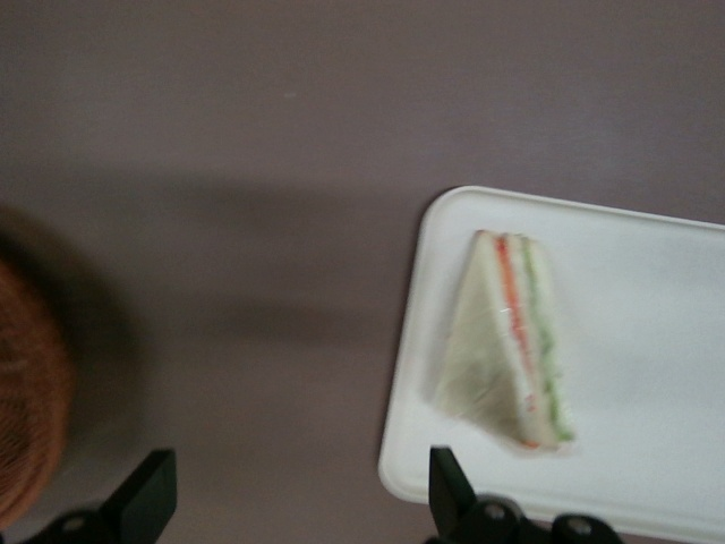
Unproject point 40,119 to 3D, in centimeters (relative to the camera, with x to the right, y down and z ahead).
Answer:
(-24.2, -11.8, 32.5)

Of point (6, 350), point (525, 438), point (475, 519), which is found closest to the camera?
point (475, 519)

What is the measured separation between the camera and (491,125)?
317 millimetres

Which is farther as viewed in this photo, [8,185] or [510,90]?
[8,185]

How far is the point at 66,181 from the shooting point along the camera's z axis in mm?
335

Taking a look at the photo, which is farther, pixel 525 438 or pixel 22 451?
pixel 22 451

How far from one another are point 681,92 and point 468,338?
0.232m

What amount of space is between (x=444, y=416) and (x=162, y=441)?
0.246m

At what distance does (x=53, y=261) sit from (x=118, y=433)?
15.6 centimetres

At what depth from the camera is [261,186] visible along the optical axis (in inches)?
13.06

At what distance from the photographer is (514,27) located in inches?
11.93

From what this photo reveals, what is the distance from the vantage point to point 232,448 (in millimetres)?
383

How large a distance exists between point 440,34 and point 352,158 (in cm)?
10.4

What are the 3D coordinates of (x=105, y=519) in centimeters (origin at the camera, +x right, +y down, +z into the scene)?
(-6.2, 5.8, 10.4)

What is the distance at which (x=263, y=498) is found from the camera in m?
0.394

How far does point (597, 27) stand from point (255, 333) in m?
0.337

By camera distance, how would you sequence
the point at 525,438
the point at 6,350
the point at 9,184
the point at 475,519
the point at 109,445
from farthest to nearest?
1. the point at 109,445
2. the point at 9,184
3. the point at 6,350
4. the point at 525,438
5. the point at 475,519

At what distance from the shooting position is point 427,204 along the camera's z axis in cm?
33.1

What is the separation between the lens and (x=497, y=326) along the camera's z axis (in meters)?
0.292

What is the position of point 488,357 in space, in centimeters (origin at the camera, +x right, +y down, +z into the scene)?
(8.8, 5.7, 31.4)

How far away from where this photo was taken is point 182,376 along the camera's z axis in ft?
1.210

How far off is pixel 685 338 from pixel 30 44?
54.2cm

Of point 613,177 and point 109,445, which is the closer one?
point 613,177
